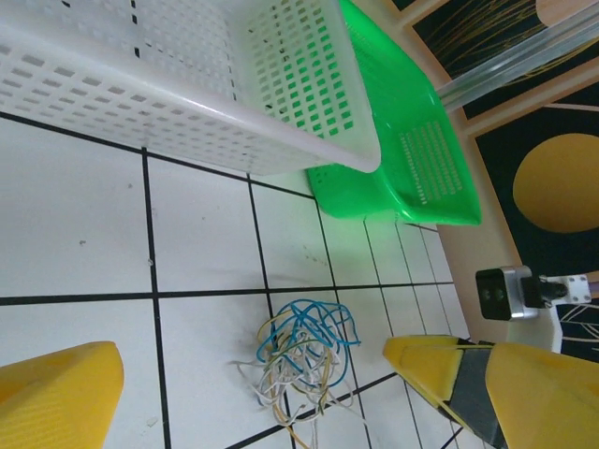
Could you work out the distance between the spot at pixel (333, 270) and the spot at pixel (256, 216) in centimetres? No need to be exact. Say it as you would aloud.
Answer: Eleven centimetres
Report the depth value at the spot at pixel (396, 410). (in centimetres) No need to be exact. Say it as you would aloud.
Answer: Thirty-nine centimetres
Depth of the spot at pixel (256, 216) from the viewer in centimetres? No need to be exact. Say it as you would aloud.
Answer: Thirty-three centimetres
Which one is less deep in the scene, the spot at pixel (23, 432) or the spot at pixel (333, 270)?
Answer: The spot at pixel (23, 432)
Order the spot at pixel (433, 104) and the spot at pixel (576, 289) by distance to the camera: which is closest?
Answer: The spot at pixel (576, 289)
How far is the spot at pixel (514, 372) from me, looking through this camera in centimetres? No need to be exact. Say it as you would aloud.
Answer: Eight centimetres
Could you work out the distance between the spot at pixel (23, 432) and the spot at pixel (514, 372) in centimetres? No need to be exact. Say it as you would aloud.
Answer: Ten centimetres
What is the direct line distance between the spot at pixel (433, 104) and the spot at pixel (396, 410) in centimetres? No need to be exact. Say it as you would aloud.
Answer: Forty-eight centimetres
